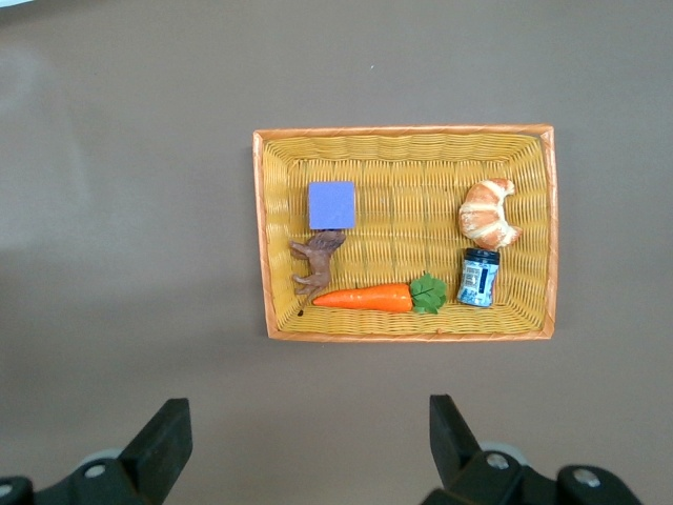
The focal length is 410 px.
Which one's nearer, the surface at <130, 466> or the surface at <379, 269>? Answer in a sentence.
In the depth comparison of the surface at <130, 466> and the surface at <379, 269>, the closer one is the surface at <130, 466>.
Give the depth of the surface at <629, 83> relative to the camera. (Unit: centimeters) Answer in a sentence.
The estimated depth of the surface at <629, 83> from the camera is 57.3 cm.
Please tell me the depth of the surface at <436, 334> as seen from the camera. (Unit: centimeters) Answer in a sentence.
The surface at <436, 334> sits 56.0 cm from the camera.
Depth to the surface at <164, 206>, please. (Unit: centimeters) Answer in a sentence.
The surface at <164, 206> has a depth from the camera of 61.4 cm.
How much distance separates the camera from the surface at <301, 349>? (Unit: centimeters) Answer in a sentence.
The depth of the surface at <301, 349> is 62.5 cm.
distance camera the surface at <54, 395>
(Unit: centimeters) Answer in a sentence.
Looking through the camera, the surface at <54, 395> is about 64.7 cm away.
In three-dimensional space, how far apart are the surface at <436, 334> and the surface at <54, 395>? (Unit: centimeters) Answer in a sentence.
The real-world distance between the surface at <436, 334> and the surface at <54, 395> is approximately 61.0 cm.
